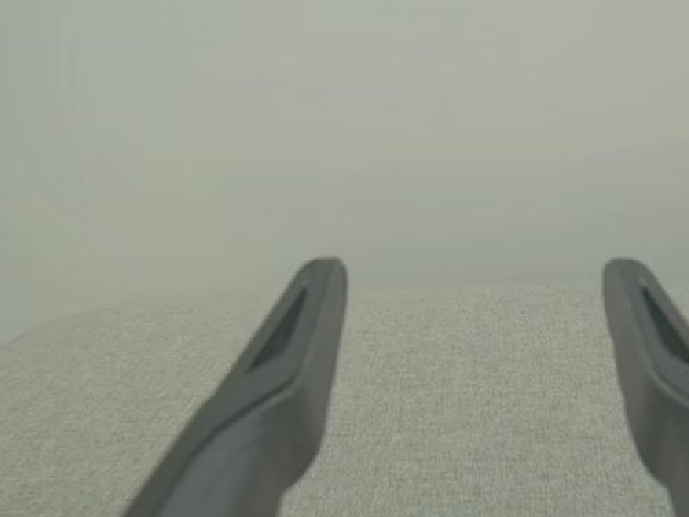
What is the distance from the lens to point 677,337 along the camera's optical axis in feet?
0.269

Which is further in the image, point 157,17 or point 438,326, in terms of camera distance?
point 157,17

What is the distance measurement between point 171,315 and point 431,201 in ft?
1.131

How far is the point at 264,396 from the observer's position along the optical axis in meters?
0.078

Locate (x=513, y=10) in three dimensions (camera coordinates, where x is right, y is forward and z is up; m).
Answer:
(0.164, 0.646, 0.247)

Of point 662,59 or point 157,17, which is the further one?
point 157,17

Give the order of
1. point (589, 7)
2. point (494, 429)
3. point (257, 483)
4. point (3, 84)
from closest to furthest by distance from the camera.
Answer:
point (257, 483)
point (494, 429)
point (589, 7)
point (3, 84)

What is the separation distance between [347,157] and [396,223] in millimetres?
94

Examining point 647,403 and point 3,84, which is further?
point 3,84

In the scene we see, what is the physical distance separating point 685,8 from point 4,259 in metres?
0.858

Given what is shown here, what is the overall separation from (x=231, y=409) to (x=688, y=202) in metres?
0.722

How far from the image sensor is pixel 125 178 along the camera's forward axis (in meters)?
0.849

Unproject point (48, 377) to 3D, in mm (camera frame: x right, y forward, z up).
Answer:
(-174, 456, -71)

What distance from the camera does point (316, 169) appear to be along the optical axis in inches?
30.82

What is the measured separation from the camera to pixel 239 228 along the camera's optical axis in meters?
0.842

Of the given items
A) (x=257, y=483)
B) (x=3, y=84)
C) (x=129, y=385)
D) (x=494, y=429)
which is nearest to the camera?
(x=257, y=483)

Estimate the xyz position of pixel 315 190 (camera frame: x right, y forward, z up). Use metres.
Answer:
(-0.031, 0.795, 0.078)

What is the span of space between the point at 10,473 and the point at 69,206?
0.575 metres

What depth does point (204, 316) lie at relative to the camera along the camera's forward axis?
0.499 m

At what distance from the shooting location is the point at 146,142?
821 mm

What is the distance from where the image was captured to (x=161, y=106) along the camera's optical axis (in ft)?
2.611

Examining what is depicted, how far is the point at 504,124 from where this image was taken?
70.1 cm

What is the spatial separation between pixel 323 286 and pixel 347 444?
24.7 cm
